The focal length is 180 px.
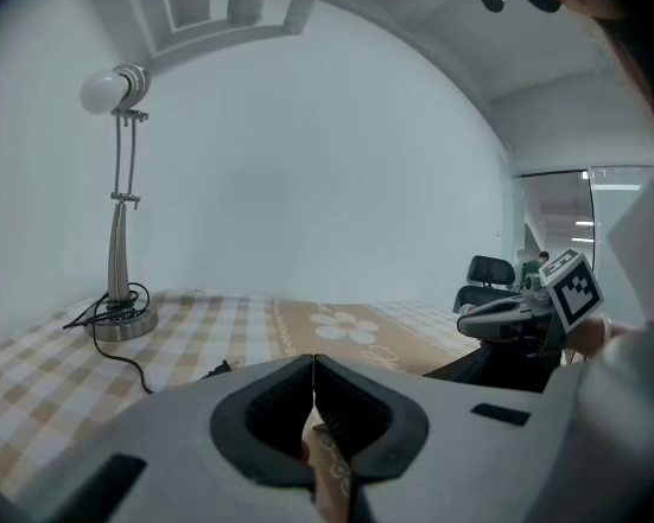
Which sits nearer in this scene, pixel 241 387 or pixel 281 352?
pixel 241 387

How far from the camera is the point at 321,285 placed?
58.3 centimetres

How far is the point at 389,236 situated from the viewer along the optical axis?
683 mm

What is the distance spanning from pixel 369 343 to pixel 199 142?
68.6 cm

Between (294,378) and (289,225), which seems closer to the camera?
(294,378)

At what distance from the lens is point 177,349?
0.694ft

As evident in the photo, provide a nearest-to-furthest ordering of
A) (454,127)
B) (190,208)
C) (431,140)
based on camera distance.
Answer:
(190,208), (431,140), (454,127)

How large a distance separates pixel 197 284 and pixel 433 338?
2.115ft

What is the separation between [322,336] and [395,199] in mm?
591

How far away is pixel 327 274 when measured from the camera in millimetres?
587

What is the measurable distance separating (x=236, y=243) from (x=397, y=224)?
589 millimetres

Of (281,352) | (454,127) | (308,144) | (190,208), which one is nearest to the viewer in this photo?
(281,352)

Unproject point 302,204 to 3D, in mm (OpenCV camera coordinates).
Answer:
(-75, -175, 531)

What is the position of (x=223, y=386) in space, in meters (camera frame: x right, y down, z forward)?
(-0.044, 0.055, 0.060)

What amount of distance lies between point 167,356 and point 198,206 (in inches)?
15.31

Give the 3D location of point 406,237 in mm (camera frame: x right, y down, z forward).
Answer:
(333, -100, 723)

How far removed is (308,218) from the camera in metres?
0.54

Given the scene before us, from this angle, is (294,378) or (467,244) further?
(467,244)

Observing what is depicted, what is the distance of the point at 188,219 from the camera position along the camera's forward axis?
15.86 inches

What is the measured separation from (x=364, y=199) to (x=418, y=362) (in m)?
0.53

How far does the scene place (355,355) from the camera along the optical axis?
300mm

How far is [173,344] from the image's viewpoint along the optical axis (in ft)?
0.72

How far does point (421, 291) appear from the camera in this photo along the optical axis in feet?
2.63
